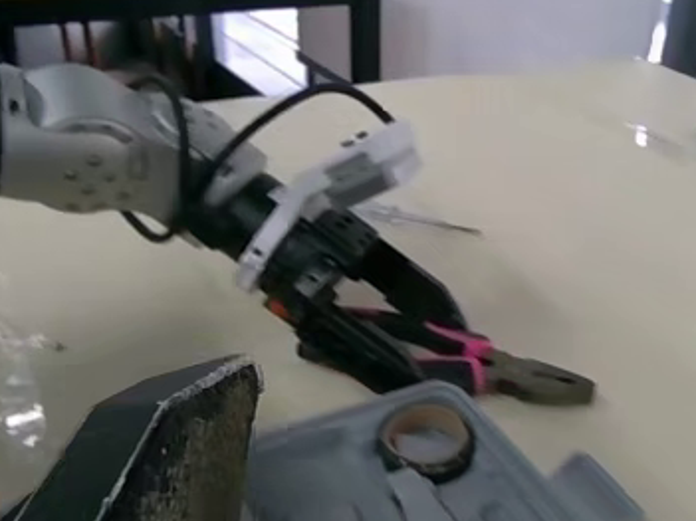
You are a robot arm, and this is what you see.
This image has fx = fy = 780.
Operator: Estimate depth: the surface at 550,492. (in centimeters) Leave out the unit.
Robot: 30.5
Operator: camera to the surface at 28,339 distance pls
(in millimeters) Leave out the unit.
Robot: 438
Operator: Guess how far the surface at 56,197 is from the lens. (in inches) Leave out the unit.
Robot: 15.1
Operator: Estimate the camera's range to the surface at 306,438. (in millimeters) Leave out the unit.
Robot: 340
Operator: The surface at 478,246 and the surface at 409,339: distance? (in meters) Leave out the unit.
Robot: 0.145
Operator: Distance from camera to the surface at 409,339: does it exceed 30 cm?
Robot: Yes.
